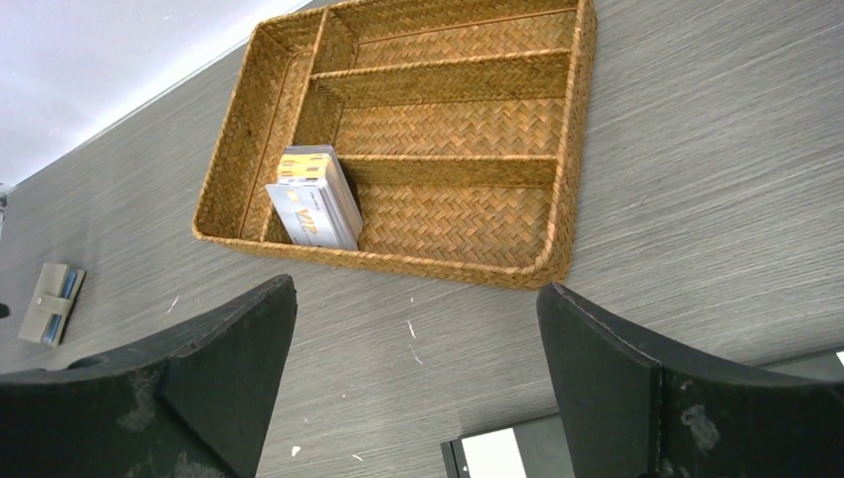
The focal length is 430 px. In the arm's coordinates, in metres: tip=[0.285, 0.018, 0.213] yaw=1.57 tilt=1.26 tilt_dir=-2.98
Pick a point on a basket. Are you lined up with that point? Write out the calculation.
Basket: at (438, 85)
Going straight down, the gripper lands at: (538, 345)
Error right in the image ≈ -0.061 m
Error up in the image ≈ 0.228 m
Image right, in the arm's axes = (cos(yaw), sin(yaw)) = (cos(1.57), sin(1.57)) = (0.001, 1.000)
Image up, in the arm's axes = (-sin(yaw), cos(yaw)) = (-1.000, 0.001)
Move = error right × image right + error up × image up = -0.061 × (0.001, 1.000) + 0.228 × (-1.000, 0.001) = (-0.228, -0.061) m
Target = tip + move = (0.285, 0.018) + (-0.228, -0.061) = (0.057, -0.043) m
Length of the move = √((-0.228)² + (-0.061)²) = 0.236 m
Lined up (within 0.02 m)? 0.236 ≥ 0.02, so no
